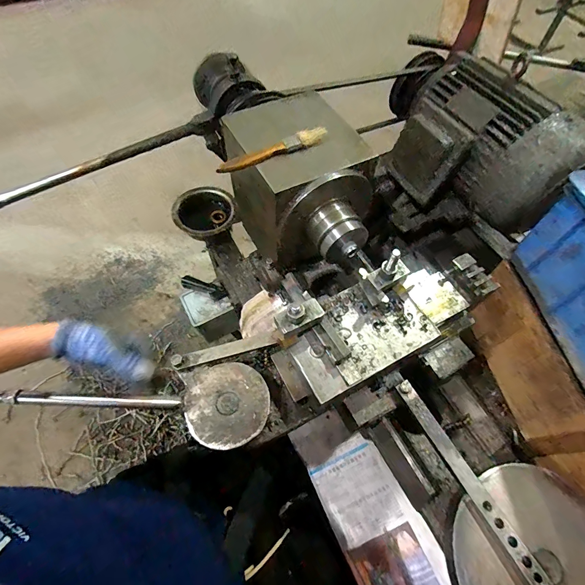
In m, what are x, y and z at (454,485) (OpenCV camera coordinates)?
(0.198, 0.235, 0.411)

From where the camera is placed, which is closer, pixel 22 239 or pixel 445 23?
pixel 445 23

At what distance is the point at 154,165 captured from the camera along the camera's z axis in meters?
1.664

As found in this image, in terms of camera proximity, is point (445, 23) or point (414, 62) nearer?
point (414, 62)

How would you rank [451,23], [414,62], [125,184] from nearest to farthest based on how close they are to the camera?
[414,62] → [451,23] → [125,184]

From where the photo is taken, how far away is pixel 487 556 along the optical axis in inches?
13.84

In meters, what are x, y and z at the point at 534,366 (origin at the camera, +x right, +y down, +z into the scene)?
(0.358, 0.109, 0.499)

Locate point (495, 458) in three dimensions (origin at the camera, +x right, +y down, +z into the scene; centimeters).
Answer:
(25.6, 20.9, 42.5)

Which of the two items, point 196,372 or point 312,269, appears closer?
point 196,372

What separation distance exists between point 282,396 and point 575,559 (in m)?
0.349

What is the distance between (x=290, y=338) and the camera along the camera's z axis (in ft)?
1.292

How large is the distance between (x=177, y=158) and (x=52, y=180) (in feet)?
3.976

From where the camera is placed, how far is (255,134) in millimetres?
535

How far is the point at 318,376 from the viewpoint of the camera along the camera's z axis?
0.393m

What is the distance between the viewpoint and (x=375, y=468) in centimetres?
49.0

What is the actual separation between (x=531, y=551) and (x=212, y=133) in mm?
718

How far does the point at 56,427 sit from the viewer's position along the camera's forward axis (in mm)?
1201

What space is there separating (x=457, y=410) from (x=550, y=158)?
38.7 centimetres

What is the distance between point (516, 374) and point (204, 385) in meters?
0.479

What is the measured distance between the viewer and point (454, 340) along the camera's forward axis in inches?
18.73

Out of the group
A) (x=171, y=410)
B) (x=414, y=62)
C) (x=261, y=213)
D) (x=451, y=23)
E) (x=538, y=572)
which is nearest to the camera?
(x=538, y=572)

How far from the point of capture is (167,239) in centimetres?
166.7

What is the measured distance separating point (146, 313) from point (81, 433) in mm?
506
